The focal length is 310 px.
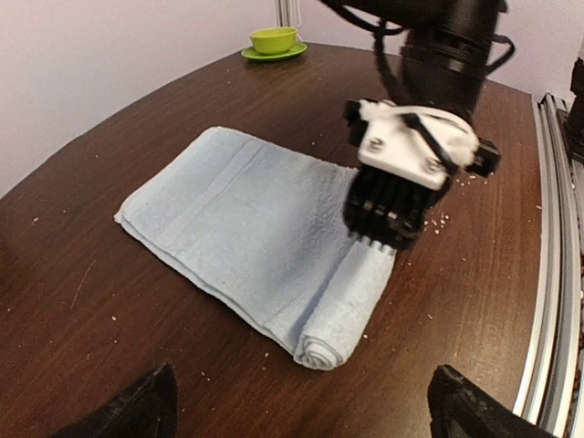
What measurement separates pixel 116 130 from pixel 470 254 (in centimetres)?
54.0

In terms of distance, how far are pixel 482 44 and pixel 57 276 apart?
1.309 feet

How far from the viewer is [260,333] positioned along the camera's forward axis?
0.202 m

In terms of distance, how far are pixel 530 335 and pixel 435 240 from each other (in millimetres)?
114

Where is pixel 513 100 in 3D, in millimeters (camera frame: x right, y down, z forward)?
(405, -242, 452)

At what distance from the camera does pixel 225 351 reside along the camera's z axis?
0.194 meters

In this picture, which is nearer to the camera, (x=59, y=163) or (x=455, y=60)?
(x=455, y=60)

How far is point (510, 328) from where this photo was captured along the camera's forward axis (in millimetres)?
184

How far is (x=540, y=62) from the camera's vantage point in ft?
1.536

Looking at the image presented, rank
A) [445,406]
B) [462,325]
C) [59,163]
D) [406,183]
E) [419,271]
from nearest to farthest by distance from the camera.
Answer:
[445,406]
[406,183]
[462,325]
[419,271]
[59,163]

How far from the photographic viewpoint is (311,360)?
0.162 metres

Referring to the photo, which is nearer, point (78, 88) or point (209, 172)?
point (209, 172)

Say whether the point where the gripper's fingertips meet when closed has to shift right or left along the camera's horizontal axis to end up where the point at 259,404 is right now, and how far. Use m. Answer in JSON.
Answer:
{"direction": "left", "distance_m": 0.026}

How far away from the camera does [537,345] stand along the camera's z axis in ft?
0.562

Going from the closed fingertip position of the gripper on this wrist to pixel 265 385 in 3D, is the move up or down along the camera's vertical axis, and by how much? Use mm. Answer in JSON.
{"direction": "down", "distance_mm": 46}

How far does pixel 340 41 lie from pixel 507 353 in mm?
832

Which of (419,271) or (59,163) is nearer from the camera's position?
(419,271)

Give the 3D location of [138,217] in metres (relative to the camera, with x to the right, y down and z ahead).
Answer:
(-0.160, -0.011, 0.276)

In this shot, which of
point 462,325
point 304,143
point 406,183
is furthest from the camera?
point 304,143

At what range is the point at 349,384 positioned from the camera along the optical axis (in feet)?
0.572

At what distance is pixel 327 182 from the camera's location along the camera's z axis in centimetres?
28.6

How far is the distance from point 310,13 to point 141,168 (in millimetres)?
686

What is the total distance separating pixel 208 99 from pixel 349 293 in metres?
0.439

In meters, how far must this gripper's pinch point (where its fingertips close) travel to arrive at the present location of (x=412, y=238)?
0.069

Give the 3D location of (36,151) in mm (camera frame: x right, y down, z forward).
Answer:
(-467, -136, 397)

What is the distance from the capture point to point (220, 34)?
633mm

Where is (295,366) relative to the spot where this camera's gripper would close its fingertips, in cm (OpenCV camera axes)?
(-0.4, 3.6, 9.2)
